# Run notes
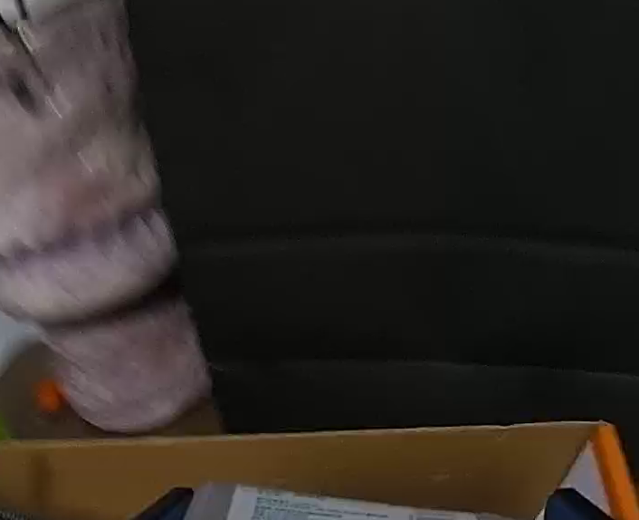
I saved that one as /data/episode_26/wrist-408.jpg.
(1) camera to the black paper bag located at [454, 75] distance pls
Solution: about 229 millimetres
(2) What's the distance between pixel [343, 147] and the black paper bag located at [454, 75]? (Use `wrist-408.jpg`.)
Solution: about 51 millimetres
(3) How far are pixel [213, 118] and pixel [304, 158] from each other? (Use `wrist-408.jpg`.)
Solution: about 40 millimetres
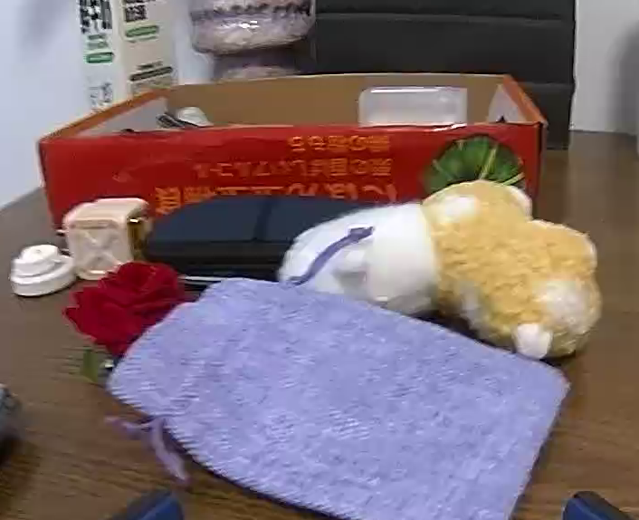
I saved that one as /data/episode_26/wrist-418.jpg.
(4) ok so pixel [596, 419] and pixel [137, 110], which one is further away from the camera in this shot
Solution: pixel [137, 110]
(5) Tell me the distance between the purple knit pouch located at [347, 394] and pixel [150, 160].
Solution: about 248 millimetres
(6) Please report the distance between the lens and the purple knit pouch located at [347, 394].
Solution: about 226 millimetres
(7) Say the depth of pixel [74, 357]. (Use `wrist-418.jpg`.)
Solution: about 303 millimetres
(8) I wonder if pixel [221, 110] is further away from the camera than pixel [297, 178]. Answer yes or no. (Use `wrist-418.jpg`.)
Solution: yes
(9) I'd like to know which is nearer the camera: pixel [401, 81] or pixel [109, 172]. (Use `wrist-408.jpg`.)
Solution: pixel [401, 81]
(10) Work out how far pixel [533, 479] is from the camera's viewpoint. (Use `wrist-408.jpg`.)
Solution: about 250 millimetres
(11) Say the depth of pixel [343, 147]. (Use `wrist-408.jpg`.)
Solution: about 255 millimetres
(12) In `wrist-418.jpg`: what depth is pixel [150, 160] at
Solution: about 416 millimetres
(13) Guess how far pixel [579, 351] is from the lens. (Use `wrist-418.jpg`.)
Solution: about 276 millimetres
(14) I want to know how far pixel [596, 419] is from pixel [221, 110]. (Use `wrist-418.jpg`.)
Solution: about 487 millimetres
